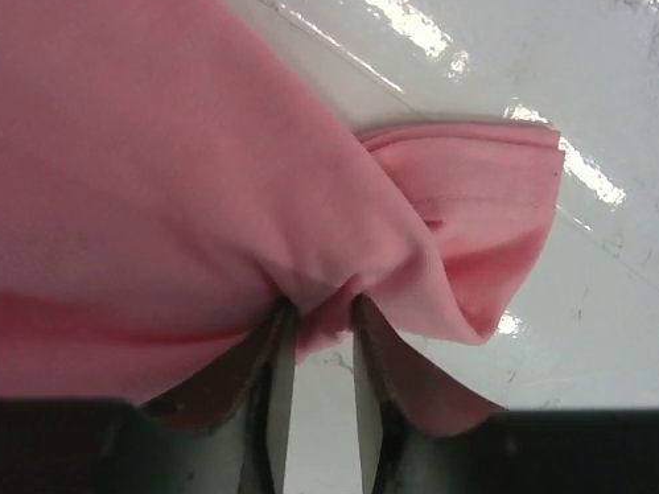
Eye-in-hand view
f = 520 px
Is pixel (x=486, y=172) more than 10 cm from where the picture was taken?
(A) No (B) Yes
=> B
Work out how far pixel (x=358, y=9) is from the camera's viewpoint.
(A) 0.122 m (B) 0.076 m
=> A
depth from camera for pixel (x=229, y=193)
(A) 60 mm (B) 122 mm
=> B
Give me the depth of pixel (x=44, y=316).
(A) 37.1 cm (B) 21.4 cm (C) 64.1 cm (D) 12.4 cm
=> D
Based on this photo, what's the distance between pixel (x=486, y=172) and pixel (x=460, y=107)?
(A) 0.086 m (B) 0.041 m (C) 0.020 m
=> C
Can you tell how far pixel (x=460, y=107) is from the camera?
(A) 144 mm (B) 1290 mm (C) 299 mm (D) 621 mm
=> A
